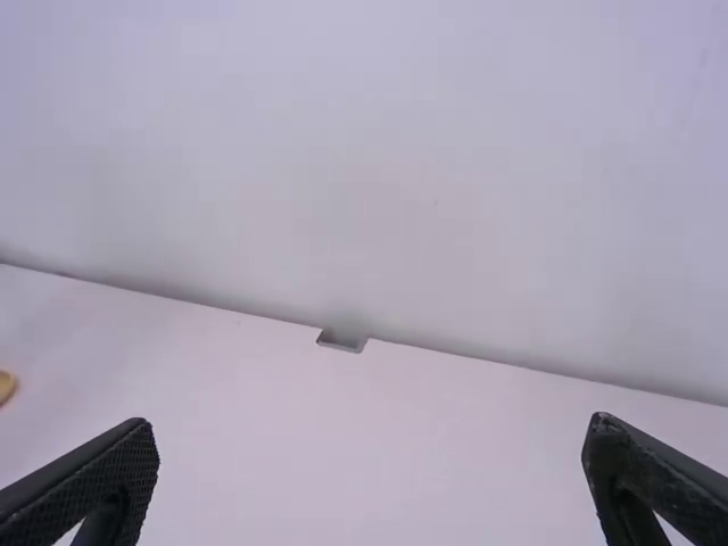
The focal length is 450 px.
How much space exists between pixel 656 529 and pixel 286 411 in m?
0.463

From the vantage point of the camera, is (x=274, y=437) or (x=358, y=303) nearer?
(x=274, y=437)

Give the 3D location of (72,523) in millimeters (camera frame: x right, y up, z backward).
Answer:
(-47, -39, -70)

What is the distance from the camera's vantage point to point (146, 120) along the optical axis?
55.1 cm

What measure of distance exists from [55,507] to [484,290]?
494mm

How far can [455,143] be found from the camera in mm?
440

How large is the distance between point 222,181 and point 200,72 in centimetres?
12.9

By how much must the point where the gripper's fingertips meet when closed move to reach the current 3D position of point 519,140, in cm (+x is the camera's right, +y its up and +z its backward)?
(14.4, 16.5, -32.3)

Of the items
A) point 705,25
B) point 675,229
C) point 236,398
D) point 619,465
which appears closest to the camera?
point 619,465

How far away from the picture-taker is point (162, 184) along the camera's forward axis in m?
0.604

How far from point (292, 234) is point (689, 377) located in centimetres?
49.2

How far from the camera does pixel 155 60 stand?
502 millimetres

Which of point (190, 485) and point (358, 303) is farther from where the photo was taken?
point (358, 303)

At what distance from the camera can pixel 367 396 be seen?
1.697ft

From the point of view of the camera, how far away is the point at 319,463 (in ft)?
1.474

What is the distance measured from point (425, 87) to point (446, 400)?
1.090ft

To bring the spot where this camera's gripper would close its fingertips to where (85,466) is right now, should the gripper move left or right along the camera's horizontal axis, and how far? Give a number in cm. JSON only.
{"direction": "left", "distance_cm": 4.7}

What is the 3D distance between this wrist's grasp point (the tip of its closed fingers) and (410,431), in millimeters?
403

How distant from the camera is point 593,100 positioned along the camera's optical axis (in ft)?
1.247

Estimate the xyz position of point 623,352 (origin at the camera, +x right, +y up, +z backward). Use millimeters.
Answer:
(295, -84, -506)

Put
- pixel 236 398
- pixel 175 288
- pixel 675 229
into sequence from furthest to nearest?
1. pixel 175 288
2. pixel 236 398
3. pixel 675 229

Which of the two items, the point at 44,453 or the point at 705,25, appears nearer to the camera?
the point at 705,25

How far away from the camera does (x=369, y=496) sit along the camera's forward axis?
418 mm

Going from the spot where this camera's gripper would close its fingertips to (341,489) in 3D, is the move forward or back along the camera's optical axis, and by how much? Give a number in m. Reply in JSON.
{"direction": "forward", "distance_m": 0.330}

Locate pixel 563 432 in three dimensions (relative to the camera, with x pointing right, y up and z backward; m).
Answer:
(0.206, -0.160, -0.460)

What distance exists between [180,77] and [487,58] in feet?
1.111

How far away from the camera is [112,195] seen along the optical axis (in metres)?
0.649
